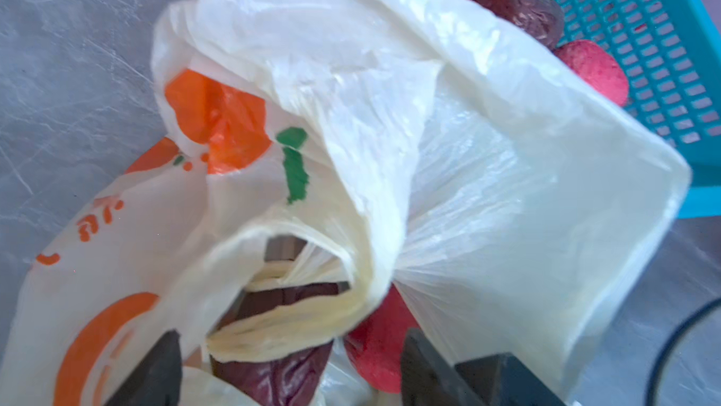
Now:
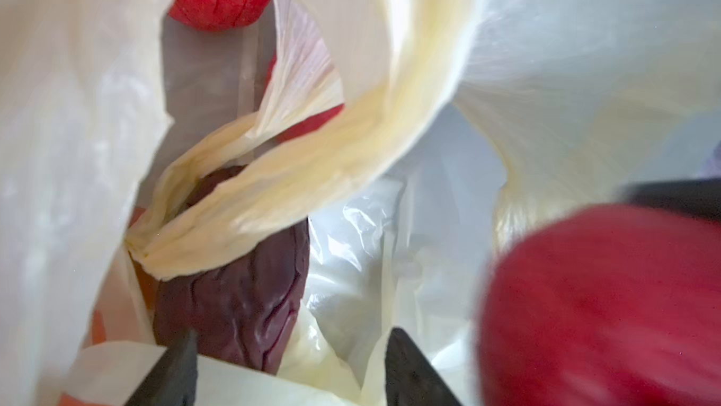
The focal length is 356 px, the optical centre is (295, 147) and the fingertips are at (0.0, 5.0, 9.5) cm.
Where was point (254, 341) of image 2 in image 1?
[281, 387]
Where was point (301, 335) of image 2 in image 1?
[315, 404]
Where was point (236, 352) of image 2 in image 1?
[267, 394]
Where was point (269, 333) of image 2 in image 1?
[292, 384]
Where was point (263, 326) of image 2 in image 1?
[288, 378]
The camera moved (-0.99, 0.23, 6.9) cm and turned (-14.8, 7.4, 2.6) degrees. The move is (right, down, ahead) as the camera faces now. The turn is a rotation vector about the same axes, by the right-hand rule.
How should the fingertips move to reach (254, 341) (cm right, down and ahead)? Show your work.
Match in image 1: (281, 387)
Lens distortion: small, but non-square pixels can throw off triangulation
Depth ~ 12.8 cm
Right of the camera ~ -1.5 cm
Down from the camera ~ 6.5 cm
From the fingertips = (right, down, depth) - fingertips = (-1.5, 6.5, 12.8) - (0.0, 5.0, 9.5) = (-1.5, 1.5, 3.3) cm
Would closing now pinch that exact spot? no
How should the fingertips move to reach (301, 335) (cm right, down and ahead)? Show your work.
Match in image 1: (315, 404)
Lens distortion: small, but non-square pixels can throw off triangulation
Depth ~ 17.7 cm
Right of the camera ~ 0.3 cm
Down from the camera ~ 8.8 cm
From the fingertips = (right, down, depth) - fingertips = (0.3, 8.8, 17.7) - (0.0, 5.0, 9.5) = (0.3, 3.8, 8.2) cm
Would closing now pinch that exact spot? no
